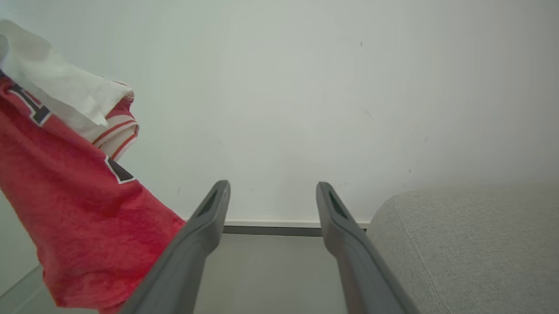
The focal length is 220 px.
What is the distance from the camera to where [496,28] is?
46.3cm

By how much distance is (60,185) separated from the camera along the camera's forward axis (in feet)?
0.615

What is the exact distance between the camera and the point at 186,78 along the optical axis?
2.013ft

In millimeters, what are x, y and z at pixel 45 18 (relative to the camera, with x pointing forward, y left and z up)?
(602, 670, 400)

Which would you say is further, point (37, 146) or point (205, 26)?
point (205, 26)

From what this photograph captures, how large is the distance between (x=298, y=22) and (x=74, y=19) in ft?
2.023

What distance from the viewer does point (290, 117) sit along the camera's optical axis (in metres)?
0.611

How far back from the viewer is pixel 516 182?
579 millimetres

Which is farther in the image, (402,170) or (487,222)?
(402,170)

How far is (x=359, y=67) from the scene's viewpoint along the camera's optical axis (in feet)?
1.769

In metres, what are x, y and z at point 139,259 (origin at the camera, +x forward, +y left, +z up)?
(0.230, 0.156, -0.113)

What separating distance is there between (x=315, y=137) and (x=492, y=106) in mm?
428

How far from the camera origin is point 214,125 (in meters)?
0.656

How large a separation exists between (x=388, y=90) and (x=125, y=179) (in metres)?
0.567

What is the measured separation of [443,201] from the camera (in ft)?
1.130

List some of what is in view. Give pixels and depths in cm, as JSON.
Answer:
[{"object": "jersey", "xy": [69, 187], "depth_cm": 19.1}]

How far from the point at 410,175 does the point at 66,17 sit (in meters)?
1.063
